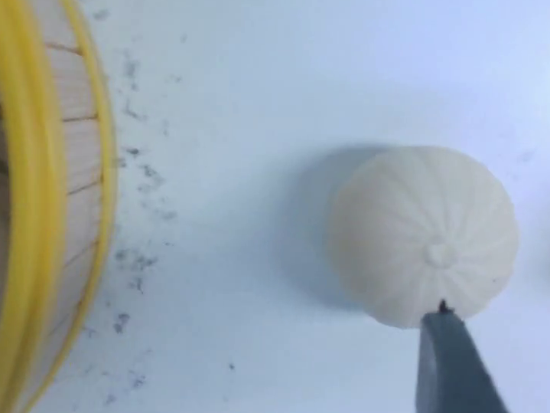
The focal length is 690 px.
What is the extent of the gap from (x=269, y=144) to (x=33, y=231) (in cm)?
8.3

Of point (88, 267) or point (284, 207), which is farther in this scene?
point (284, 207)

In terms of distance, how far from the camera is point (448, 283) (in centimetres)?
17.2

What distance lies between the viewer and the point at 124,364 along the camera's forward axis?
215 mm

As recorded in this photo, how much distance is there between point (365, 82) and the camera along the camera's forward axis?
205mm

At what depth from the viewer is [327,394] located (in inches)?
8.51

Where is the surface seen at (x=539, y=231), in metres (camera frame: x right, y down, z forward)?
(0.079, 0.008, 0.210)

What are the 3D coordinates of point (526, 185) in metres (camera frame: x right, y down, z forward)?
(0.075, -0.006, 0.209)

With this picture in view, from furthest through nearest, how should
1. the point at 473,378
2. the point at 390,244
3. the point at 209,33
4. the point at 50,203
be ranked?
the point at 209,33 → the point at 390,244 → the point at 50,203 → the point at 473,378

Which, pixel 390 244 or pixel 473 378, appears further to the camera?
pixel 390 244

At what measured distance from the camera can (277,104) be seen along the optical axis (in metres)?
0.206

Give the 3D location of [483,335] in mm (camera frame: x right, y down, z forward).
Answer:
(63, 39, 214)

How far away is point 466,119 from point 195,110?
8.0cm

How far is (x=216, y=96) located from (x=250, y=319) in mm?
68

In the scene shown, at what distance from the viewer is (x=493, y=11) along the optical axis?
204 mm

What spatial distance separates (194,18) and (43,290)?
0.313 feet

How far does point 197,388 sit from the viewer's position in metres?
0.216

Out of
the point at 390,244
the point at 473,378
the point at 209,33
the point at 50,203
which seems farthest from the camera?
the point at 209,33

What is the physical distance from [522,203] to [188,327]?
107mm

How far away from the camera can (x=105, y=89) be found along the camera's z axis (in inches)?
7.87

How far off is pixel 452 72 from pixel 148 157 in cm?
9.4

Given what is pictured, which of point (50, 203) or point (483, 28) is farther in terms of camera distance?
point (483, 28)

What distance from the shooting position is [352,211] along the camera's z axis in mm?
183
